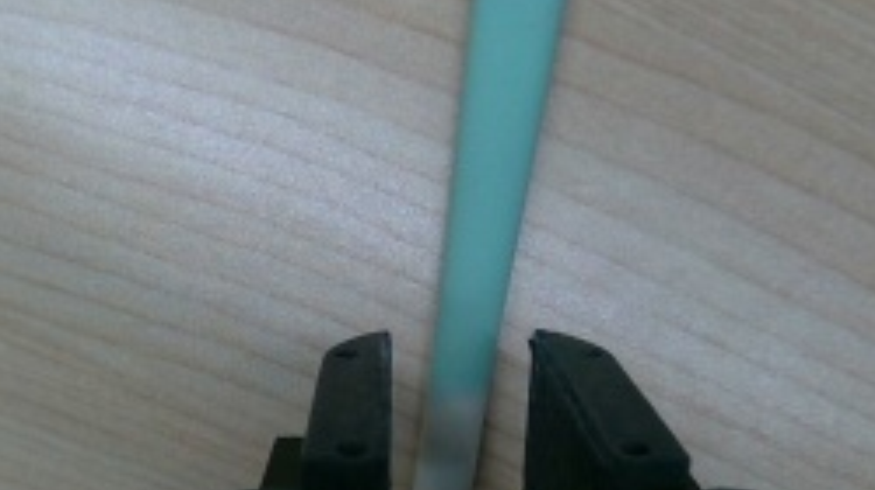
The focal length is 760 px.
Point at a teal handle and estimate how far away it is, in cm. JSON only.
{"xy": [505, 106], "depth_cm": 11.8}
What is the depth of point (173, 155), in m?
0.123
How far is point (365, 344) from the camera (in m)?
0.108
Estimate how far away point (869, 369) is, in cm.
12.4
